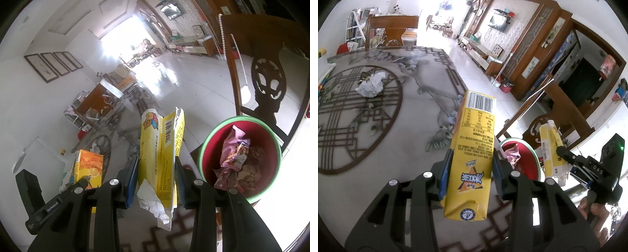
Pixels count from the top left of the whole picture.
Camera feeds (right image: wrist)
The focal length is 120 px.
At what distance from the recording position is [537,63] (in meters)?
1.815

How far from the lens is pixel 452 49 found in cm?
293.0

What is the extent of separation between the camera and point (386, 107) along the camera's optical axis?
240 millimetres

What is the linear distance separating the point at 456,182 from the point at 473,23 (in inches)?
182.66

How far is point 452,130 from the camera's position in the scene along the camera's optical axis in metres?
0.286

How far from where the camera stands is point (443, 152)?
0.788 ft

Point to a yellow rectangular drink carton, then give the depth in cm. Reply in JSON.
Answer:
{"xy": [472, 155], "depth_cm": 8.5}

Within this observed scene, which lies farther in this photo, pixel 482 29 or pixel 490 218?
pixel 482 29

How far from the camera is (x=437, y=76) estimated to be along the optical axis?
0.409 meters

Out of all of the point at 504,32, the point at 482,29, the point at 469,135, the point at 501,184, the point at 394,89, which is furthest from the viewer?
the point at 482,29

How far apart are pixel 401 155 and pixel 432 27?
5268mm

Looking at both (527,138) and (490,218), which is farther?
(527,138)

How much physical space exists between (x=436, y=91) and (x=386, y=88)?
0.161m

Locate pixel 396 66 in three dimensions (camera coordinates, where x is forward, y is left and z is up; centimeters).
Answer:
(35.6, 29.5, 21.4)

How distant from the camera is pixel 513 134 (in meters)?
1.605

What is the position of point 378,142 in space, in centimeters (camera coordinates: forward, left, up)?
(18.5, 19.2, -4.3)

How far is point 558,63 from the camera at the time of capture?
182.3 centimetres
